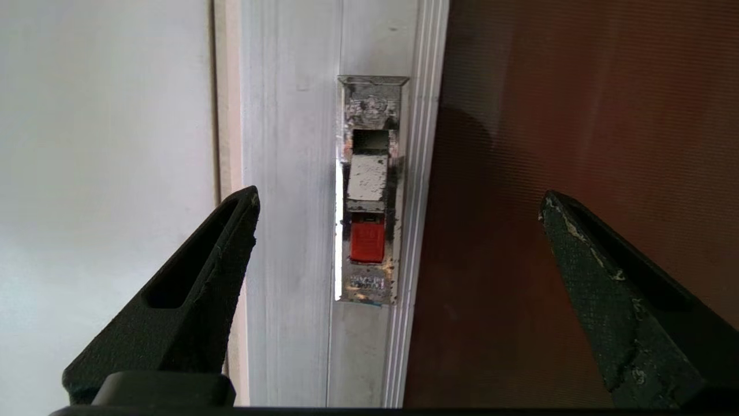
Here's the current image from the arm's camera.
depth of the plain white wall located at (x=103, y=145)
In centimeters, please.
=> Close to 38.6 centimeters.
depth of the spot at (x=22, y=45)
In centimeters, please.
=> Close to 36.9 centimeters.
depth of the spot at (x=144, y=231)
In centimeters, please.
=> Close to 40.6 centimeters.
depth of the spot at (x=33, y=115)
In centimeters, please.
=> Close to 38.6 centimeters.
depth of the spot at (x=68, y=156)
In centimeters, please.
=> Close to 39.4 centimeters.
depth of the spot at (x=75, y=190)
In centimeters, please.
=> Close to 40.3 centimeters.
